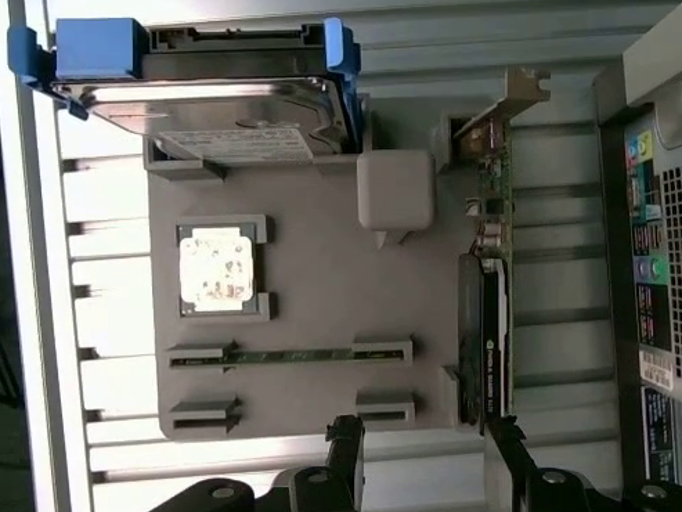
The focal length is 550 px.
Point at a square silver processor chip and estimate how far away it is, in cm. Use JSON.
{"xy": [216, 253], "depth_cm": 32.5}
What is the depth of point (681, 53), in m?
0.236
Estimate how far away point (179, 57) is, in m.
0.190
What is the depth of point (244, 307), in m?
0.327
